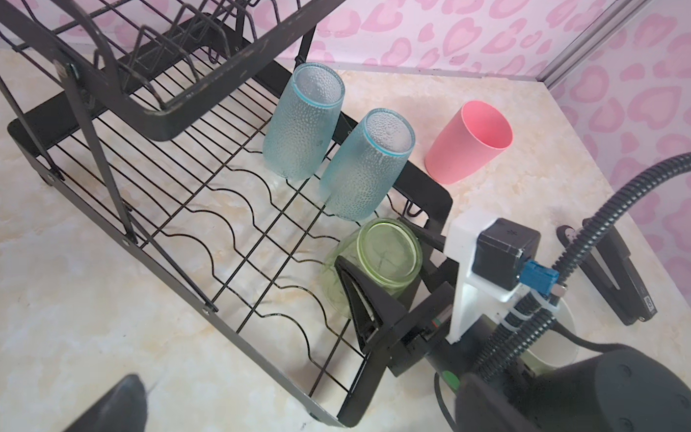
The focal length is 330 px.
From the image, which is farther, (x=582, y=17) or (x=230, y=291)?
(x=582, y=17)

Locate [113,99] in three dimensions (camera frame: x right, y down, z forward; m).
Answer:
(-0.102, -0.048, 0.129)

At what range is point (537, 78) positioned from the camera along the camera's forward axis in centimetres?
83.4

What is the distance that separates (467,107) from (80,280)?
514 mm

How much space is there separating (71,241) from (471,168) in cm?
50.9

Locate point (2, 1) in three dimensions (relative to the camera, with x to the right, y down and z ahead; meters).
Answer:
(-0.154, -0.091, 0.124)

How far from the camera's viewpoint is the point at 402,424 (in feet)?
1.204

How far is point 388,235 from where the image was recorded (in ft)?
1.049

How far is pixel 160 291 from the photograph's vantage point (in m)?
0.321

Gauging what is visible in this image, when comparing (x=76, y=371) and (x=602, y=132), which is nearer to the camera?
(x=76, y=371)

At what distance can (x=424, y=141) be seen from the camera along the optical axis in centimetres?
57.1

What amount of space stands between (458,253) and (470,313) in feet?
0.174

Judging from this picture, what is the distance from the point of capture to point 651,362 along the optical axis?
0.213 m

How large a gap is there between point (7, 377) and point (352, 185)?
35.9 cm

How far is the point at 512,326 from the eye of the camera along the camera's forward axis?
236 millimetres

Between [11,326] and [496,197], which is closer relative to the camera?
[11,326]

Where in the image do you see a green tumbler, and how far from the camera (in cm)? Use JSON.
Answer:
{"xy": [386, 256], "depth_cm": 31.1}

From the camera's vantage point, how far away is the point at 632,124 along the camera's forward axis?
72.9 centimetres
